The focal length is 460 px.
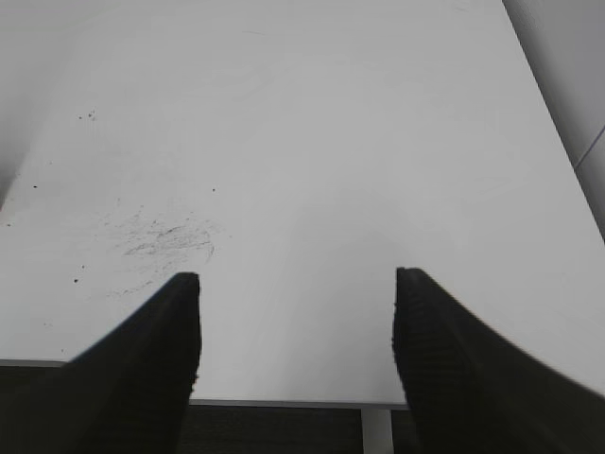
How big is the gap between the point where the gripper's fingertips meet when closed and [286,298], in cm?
26.4

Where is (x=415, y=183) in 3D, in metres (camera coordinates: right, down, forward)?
(0.108, -0.026, 0.453)

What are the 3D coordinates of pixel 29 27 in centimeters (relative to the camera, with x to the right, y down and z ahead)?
(-35.0, -23.1, 59.5)

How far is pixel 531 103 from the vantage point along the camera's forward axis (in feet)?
1.716

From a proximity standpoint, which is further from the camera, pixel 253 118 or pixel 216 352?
pixel 253 118

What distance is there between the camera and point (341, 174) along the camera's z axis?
18.08 inches

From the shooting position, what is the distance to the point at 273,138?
1.599 ft

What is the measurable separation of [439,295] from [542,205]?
15.31 inches

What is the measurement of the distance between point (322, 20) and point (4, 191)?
16.63 inches

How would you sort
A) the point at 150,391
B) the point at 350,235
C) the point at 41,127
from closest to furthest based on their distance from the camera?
1. the point at 150,391
2. the point at 350,235
3. the point at 41,127

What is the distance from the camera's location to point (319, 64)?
1.837ft

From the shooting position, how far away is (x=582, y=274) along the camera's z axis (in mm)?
396

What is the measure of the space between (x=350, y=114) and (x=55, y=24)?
0.404 metres

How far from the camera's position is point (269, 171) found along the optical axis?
461 mm

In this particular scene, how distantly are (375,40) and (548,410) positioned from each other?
0.582 meters

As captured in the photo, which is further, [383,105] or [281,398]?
[383,105]

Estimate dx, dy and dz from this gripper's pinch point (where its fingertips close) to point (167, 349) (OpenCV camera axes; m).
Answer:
(-0.026, 0.002, -0.029)

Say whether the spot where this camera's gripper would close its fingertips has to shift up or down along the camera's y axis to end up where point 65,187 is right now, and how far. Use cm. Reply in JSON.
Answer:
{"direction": "up", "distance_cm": 4.6}

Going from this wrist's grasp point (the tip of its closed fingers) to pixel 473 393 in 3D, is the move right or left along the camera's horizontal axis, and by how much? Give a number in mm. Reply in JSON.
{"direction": "right", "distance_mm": 28}

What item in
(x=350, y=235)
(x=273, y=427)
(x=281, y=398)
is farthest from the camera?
(x=273, y=427)

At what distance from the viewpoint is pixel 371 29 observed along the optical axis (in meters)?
0.603

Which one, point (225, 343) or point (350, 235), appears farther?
point (350, 235)

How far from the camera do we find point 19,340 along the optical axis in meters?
0.356

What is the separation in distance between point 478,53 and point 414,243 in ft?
0.984

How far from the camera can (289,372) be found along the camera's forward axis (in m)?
0.346

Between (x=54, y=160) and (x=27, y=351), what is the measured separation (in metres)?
0.197

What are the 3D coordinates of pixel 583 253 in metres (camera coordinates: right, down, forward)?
(0.243, 0.038, 0.408)
